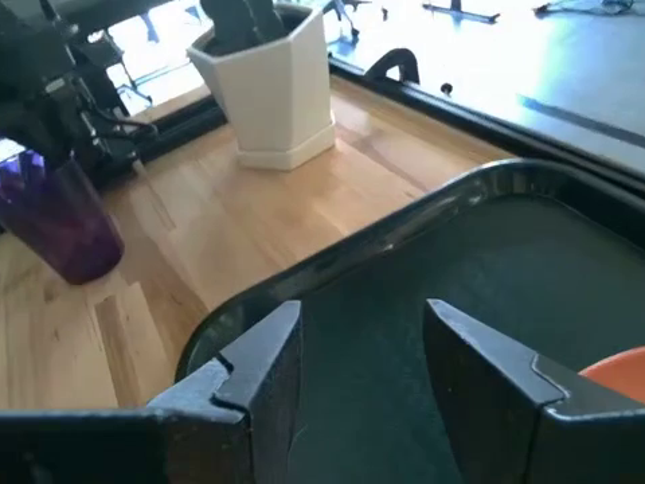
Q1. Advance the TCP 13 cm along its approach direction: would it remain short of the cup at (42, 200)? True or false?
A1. true

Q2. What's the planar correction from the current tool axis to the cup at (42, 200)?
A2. 25.3 cm left, 4.0 cm down

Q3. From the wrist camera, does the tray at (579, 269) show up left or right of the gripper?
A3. right

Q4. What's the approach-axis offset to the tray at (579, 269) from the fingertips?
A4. about 19.5 cm

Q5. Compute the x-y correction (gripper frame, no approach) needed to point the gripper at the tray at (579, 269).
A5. 17.4 cm right, 7.4 cm down

